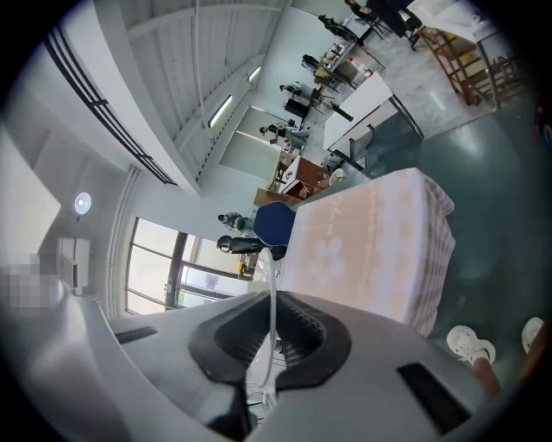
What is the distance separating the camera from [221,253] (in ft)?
12.446

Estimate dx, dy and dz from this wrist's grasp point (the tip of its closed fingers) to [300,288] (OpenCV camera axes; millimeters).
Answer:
(106, 208, 388)

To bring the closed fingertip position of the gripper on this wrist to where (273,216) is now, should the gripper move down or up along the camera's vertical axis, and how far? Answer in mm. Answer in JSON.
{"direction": "up", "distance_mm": 133}

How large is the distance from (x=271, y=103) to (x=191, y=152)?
3.997 meters

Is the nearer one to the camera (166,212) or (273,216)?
(273,216)

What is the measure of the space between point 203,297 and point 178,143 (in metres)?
4.060

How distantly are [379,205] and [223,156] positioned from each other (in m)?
4.632

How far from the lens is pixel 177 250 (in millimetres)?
3315

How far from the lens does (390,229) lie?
23.3cm

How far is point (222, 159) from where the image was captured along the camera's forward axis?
3832 millimetres

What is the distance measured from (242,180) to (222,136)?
6.032ft

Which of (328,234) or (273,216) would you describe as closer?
(328,234)

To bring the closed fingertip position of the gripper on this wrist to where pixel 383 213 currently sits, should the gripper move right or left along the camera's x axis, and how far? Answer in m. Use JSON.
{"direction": "right", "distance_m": 0.263}

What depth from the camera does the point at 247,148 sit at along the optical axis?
4147 mm

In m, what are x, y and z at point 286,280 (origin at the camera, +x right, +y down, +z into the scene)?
(0.053, 0.283, 0.622)

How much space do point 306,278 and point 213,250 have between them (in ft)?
12.731

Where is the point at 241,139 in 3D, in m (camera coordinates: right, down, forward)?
(-1.251, -3.040, 4.099)

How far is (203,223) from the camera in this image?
137.32 inches

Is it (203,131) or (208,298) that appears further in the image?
(208,298)

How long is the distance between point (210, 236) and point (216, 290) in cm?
168.2

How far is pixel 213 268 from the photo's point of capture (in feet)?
11.981

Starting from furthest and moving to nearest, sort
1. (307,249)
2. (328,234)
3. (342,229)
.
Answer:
(307,249) → (328,234) → (342,229)

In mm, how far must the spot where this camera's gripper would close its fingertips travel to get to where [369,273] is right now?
273

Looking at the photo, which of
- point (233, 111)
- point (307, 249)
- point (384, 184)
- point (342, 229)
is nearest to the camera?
point (384, 184)

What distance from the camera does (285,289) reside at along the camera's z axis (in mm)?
603

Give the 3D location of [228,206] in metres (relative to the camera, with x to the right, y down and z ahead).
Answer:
(-1.426, -0.526, 3.728)

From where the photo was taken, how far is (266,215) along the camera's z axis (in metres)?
1.281
